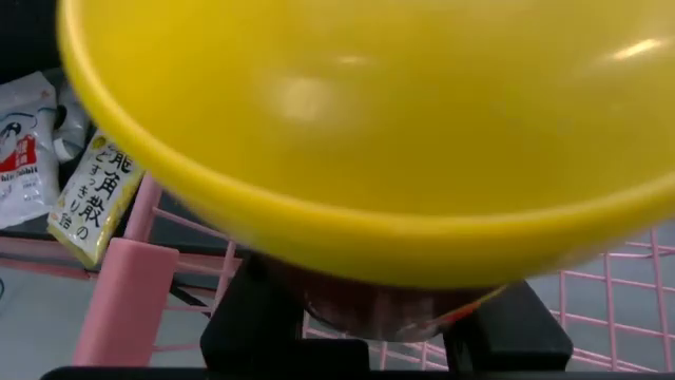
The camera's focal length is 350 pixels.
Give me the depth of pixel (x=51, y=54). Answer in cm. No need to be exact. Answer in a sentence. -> From where the picture was taken, pixel (x=51, y=54) is about 56 centimetres away.
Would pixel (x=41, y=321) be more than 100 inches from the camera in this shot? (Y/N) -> N
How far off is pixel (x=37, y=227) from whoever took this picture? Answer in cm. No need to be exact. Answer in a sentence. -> Pixel (x=37, y=227) has a depth from the camera of 49 centimetres.
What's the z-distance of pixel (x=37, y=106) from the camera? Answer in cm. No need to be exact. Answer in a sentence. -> Relative to the camera, pixel (x=37, y=106) sits at a depth of 51 centimetres.
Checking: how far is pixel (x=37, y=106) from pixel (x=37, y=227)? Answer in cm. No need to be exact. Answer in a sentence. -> In the real scene, pixel (x=37, y=106) and pixel (x=37, y=227) are separated by 18 centimetres, point to point.
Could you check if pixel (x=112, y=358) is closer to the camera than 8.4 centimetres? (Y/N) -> N
